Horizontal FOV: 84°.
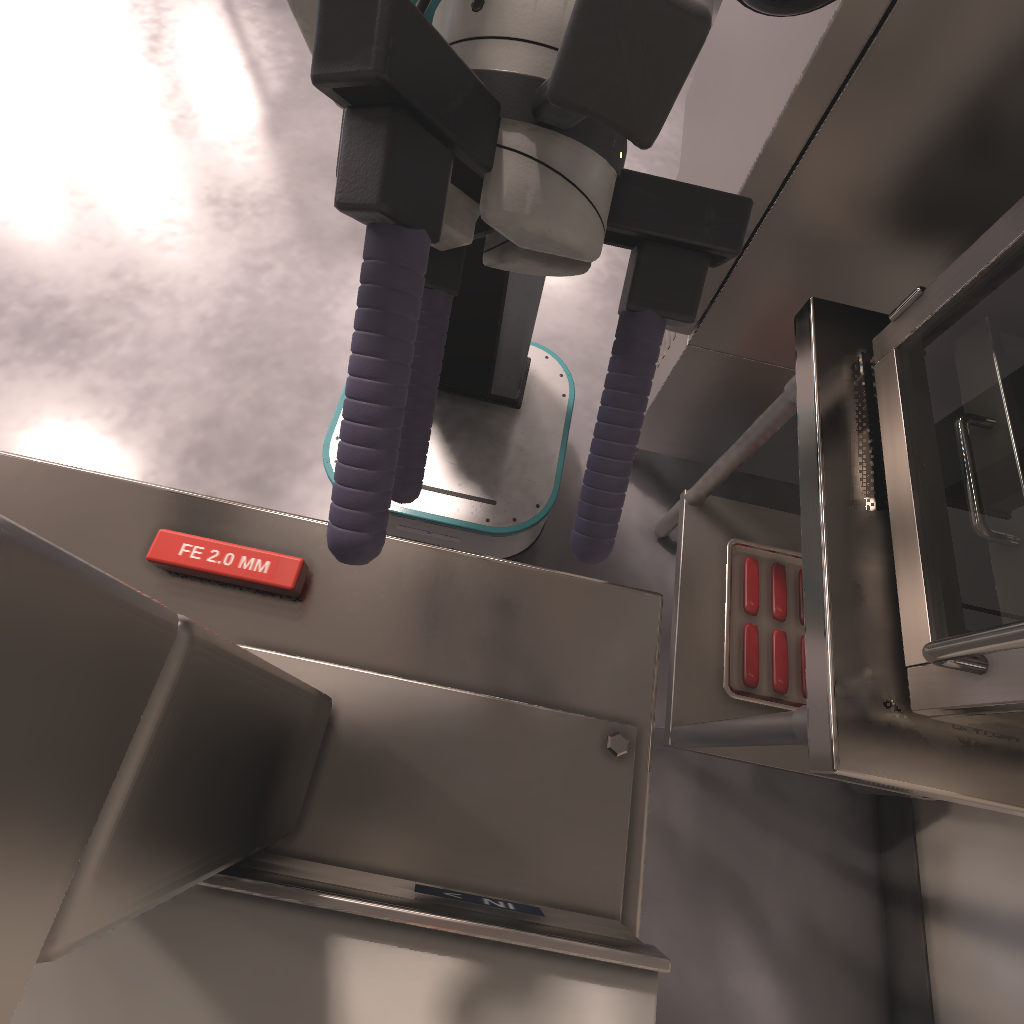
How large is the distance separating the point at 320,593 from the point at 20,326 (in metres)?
1.653

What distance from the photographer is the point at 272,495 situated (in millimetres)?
1366

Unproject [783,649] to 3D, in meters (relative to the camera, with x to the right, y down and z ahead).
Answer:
(0.540, 0.274, 1.122)

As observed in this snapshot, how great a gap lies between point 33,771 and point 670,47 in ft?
0.569

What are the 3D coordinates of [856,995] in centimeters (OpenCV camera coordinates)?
(67.6, 94.9, 110.7)

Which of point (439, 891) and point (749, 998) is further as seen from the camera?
point (749, 998)

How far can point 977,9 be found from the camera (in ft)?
1.870

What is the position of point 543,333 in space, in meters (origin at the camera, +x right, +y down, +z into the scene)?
(0.093, -0.527, 1.666)

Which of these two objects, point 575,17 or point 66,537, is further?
point 66,537

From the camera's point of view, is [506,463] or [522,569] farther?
[506,463]

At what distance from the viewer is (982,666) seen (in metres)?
0.487

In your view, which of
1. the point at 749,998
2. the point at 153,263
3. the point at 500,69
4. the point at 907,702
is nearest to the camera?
the point at 500,69

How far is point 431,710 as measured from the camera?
0.369 m

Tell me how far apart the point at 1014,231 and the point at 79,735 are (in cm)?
80.5

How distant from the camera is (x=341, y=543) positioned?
0.159 meters

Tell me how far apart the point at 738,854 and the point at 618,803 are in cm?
105.7

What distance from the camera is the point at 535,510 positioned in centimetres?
115.0

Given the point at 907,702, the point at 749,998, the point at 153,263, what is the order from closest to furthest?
the point at 907,702 → the point at 749,998 → the point at 153,263

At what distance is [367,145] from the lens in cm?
13.2

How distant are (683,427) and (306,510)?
91.1 cm

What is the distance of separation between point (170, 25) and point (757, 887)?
10.369 feet

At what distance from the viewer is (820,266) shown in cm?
86.0

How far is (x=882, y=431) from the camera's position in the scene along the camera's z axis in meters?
0.692
